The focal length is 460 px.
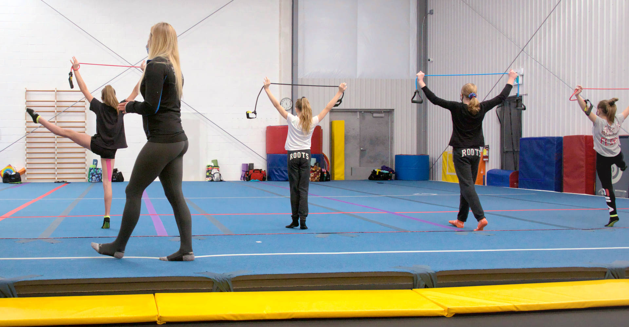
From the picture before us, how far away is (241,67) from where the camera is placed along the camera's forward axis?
1400cm

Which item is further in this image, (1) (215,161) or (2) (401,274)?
(1) (215,161)

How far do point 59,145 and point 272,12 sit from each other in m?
7.29

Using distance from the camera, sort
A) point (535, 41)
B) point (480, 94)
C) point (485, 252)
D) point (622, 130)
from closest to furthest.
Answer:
point (485, 252), point (622, 130), point (535, 41), point (480, 94)

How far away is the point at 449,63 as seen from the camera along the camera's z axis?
13742 mm

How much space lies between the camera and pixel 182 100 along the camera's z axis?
13.2 meters

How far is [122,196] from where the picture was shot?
834cm

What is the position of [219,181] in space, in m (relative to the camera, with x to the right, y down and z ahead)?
(-2.71, 0.53, 13.22)

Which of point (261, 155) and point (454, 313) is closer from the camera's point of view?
point (454, 313)

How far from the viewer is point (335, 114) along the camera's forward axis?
49.1ft

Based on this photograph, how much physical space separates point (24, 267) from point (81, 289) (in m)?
0.68

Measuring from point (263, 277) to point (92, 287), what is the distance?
0.91 metres

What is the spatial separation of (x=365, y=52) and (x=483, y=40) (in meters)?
3.92

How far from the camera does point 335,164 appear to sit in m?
14.6

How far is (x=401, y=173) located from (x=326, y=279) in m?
12.2

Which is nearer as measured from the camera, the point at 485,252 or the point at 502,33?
the point at 485,252

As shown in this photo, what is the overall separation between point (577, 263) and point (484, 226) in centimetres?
153

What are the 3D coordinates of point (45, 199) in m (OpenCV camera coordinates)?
(-4.51, 0.61, 7.73)

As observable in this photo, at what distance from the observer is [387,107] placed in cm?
1513

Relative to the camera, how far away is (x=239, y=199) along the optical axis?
7949mm

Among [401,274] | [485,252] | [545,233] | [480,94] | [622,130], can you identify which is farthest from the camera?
[480,94]

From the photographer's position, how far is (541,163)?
32.1 ft

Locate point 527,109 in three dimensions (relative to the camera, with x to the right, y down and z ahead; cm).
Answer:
(491, -126, 1064)
